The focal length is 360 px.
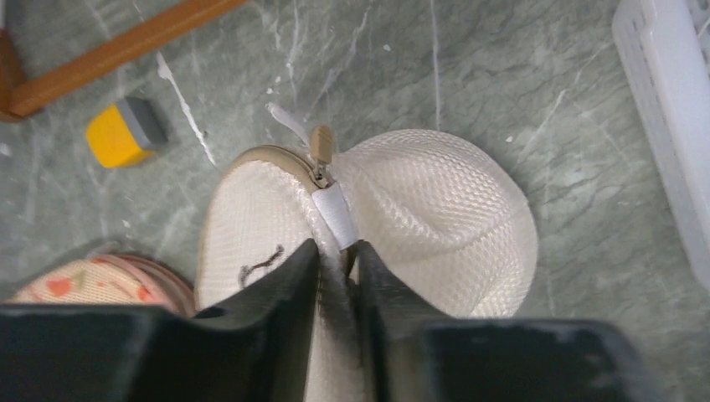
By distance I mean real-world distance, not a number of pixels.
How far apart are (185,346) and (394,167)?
17.7cm

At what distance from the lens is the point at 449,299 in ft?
0.576

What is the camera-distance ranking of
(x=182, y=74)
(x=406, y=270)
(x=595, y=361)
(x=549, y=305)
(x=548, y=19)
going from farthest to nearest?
1. (x=182, y=74)
2. (x=549, y=305)
3. (x=548, y=19)
4. (x=406, y=270)
5. (x=595, y=361)

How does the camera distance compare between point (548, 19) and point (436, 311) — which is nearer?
point (436, 311)

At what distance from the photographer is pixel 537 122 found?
24.8 centimetres

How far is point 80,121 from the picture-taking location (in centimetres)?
30.7

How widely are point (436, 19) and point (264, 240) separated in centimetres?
19.8

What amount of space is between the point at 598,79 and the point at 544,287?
148 millimetres

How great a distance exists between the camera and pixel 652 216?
243mm

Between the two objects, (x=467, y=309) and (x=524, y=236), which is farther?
(x=524, y=236)

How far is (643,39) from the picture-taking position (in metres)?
0.144

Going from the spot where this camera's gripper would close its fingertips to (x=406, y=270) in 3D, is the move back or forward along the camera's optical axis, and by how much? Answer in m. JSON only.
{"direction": "forward", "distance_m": 0.019}

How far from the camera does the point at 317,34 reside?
26.5cm

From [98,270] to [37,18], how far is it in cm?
21.7

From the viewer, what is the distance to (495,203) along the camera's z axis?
199 millimetres

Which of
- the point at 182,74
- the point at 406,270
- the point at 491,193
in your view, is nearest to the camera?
the point at 406,270

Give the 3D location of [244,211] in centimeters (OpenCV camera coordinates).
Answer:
(-4.8, 0.4, 16.1)

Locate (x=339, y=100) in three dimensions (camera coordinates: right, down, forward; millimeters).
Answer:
(-11, -77, 268)

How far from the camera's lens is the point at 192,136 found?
0.958 feet

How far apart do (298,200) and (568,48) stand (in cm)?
21.8

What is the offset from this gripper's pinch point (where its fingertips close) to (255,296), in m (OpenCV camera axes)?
(-0.017, 0.005, -0.063)

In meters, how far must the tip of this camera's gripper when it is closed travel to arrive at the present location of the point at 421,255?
0.045

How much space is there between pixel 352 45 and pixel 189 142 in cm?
15.1

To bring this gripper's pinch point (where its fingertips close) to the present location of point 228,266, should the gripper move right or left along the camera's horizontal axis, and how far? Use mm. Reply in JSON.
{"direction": "left", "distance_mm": 52}

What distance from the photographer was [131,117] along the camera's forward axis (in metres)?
0.275

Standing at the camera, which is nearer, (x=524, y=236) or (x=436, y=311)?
(x=436, y=311)

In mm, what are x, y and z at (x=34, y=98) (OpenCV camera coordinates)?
(-253, -83, 283)
